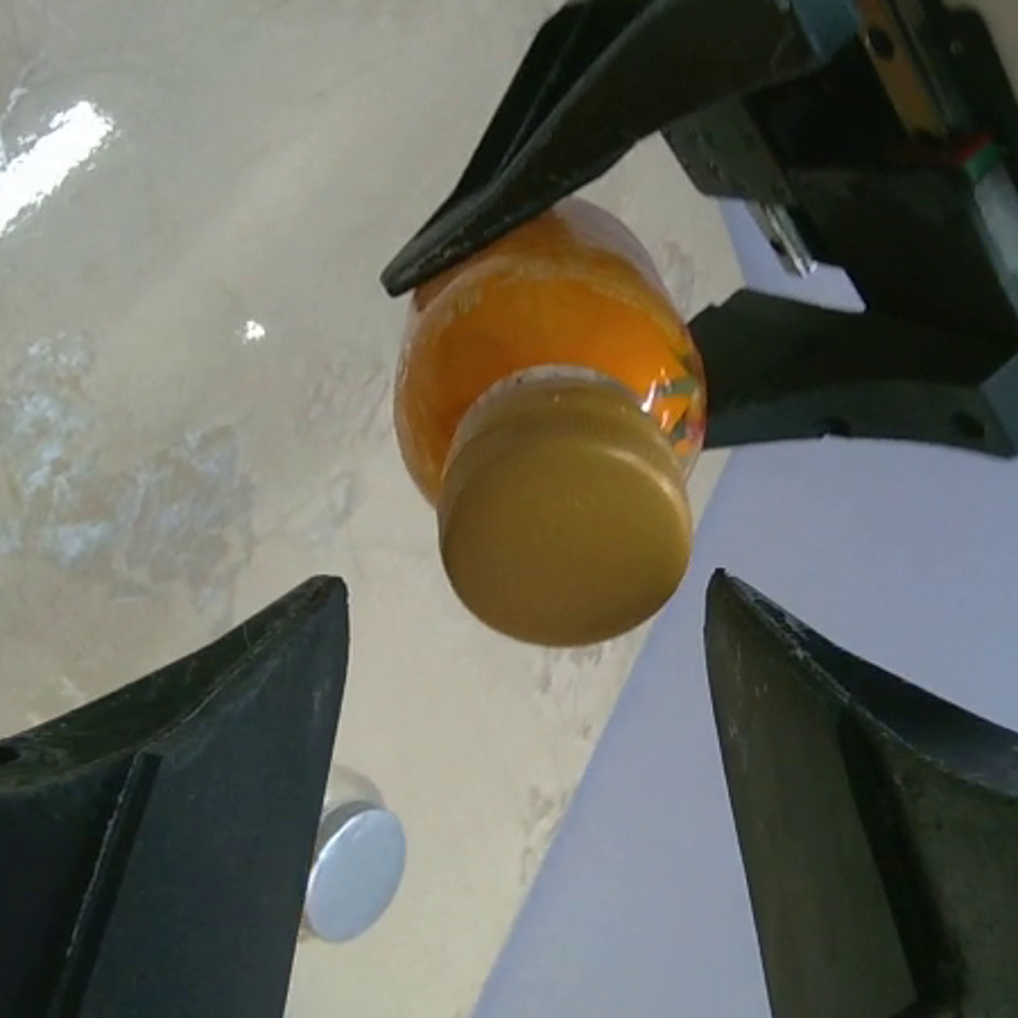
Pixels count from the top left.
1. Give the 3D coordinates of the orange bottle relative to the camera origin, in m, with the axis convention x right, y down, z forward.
0.003, -0.017, 0.140
